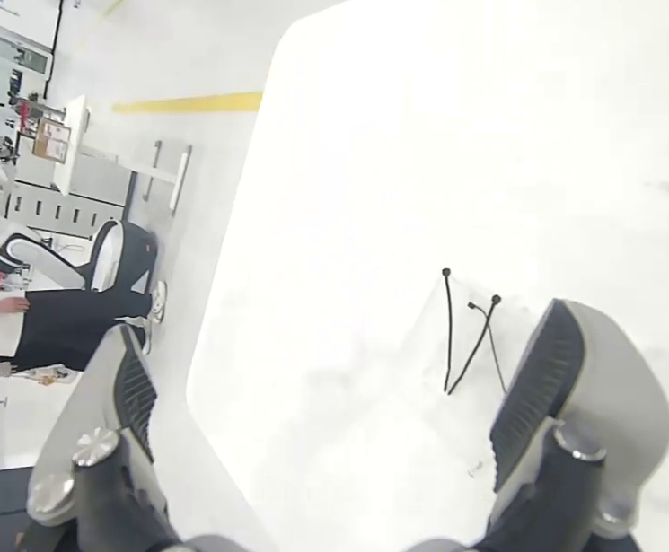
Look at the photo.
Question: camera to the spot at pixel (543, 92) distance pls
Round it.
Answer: 29 cm

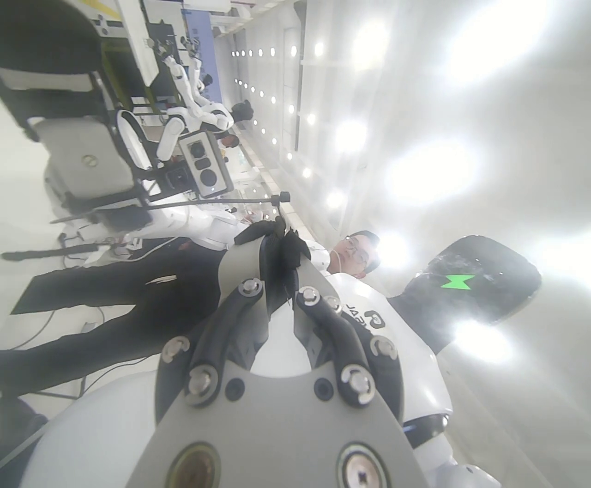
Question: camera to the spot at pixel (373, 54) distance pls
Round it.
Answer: 363 cm

